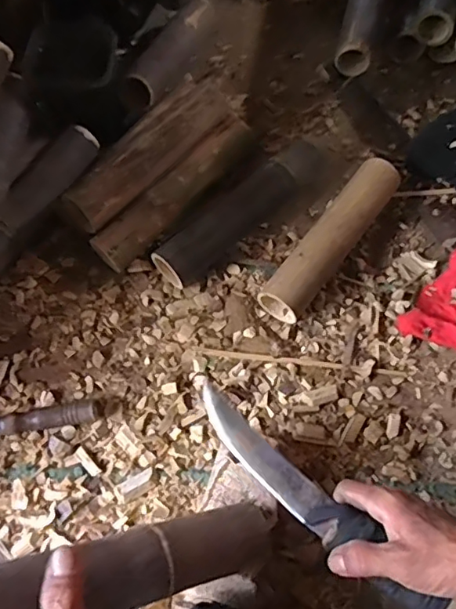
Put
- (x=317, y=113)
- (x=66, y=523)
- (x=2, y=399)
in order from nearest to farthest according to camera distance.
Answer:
(x=66, y=523), (x=2, y=399), (x=317, y=113)

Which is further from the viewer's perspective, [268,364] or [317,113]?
[317,113]

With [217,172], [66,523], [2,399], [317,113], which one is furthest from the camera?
[317,113]

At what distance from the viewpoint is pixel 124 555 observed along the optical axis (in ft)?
1.304

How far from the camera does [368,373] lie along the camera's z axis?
63.6 centimetres

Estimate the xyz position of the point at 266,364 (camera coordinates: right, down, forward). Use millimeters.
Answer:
(47, 72, 639)

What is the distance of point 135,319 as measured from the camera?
66.4 cm

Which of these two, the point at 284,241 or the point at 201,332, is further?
the point at 284,241

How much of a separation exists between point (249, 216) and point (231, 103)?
21.7 centimetres

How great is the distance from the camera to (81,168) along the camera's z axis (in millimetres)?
733

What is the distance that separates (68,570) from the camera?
1.173 ft

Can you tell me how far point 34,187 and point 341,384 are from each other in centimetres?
46.1

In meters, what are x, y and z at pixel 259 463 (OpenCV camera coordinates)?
(0.030, 0.150, 0.505)

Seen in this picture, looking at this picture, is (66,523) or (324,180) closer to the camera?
(66,523)

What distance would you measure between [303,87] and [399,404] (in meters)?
0.508

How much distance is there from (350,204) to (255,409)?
282 millimetres

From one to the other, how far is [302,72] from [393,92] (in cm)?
14.5

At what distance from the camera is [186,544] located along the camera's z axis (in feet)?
1.453

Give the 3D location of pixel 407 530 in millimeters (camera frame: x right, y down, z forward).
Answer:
(138, 173, 411)

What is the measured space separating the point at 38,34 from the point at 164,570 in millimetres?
676

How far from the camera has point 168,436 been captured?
1.988 ft

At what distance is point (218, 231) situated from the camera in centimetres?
69.4

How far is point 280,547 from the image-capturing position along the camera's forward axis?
55.0 cm
